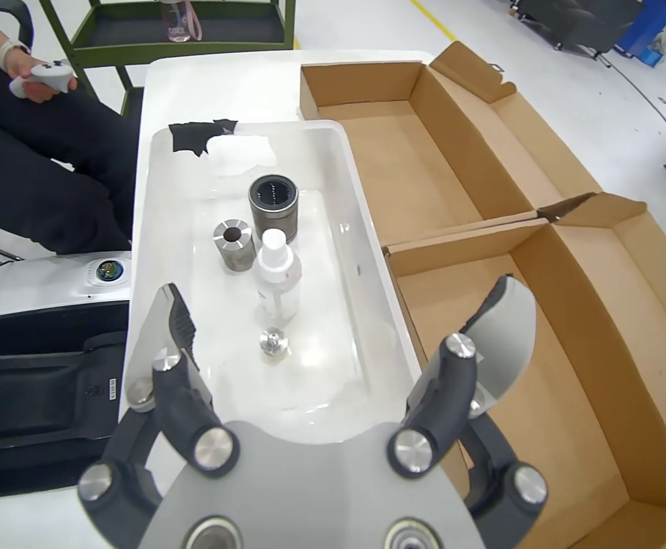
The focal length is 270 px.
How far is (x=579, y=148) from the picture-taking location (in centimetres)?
149.5

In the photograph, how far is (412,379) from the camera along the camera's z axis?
187 mm

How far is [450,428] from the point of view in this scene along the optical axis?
6.7 cm

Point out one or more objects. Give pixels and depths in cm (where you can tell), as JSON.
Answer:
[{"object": "small white spray bottle", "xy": [277, 279], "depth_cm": 20.6}, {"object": "little silver metal fitting", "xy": [274, 340], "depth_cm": 22.8}, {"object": "clear plastic tray", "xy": [364, 218]}, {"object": "dark cylindrical bearing sleeve", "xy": [274, 205], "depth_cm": 26.1}]

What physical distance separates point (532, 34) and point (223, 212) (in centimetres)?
354.2

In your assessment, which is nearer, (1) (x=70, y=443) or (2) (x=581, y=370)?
(2) (x=581, y=370)

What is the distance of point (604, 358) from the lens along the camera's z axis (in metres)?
0.27

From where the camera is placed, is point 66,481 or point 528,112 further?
point 528,112

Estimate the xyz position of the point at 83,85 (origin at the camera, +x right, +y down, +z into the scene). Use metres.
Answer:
(-0.521, -0.392, 0.481)

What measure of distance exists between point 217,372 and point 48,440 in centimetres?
51.2

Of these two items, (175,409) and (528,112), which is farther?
(528,112)

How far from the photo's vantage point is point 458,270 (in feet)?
1.10

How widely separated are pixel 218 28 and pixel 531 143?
3.408 ft

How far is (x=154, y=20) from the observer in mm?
796

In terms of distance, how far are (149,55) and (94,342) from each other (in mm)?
803

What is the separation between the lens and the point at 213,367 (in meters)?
0.26

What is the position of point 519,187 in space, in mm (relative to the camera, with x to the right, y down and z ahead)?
(229, -107, 317)

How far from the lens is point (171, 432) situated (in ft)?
0.21
